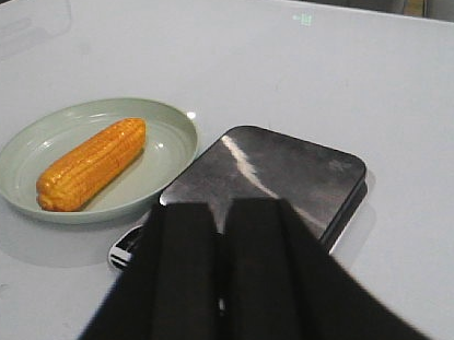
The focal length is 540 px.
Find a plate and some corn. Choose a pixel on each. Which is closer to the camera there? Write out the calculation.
Plate: pixel (42, 142), depth ≈ 57.4 cm
Corn: pixel (81, 173), depth ≈ 47.0 cm
Depths: 47.0 < 57.4
Closer: corn
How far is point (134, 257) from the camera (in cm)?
9.5
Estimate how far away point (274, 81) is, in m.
0.685
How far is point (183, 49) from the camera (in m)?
0.792
